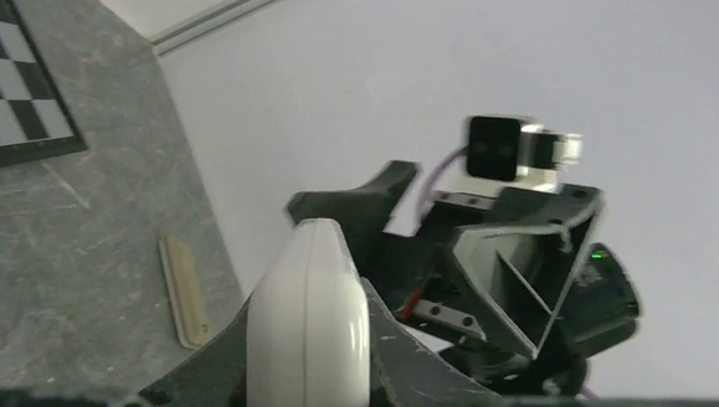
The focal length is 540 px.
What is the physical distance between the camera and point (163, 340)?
0.531m

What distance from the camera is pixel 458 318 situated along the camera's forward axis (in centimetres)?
29.0

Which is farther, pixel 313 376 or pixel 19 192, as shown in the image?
pixel 19 192

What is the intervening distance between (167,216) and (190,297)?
0.404 feet

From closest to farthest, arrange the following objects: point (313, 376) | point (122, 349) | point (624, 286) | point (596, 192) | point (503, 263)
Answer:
1. point (313, 376)
2. point (503, 263)
3. point (596, 192)
4. point (624, 286)
5. point (122, 349)

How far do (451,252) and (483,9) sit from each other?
75.9 cm

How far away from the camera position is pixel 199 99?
906mm

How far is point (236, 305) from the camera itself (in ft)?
2.543

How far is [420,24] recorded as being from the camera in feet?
2.902

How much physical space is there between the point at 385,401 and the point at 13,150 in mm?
416

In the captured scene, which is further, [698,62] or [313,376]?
[698,62]

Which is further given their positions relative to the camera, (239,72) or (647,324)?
(239,72)

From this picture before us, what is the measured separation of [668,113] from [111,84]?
2.579ft

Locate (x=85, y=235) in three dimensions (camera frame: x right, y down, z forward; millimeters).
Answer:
(-250, 29, 470)

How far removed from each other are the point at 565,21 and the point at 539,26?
39 mm

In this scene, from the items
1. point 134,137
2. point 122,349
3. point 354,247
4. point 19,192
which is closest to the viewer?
point 354,247

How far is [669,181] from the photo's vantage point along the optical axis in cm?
81.6

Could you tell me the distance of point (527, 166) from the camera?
1.138ft

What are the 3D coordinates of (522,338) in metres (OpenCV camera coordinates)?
(0.072, 0.060, 0.243)

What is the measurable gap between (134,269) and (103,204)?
7.4 centimetres

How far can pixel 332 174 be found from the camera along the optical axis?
0.869 metres

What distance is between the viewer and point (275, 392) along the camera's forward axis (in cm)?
7.6

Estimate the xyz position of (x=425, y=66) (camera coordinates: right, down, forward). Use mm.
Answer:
(103, -218, 875)
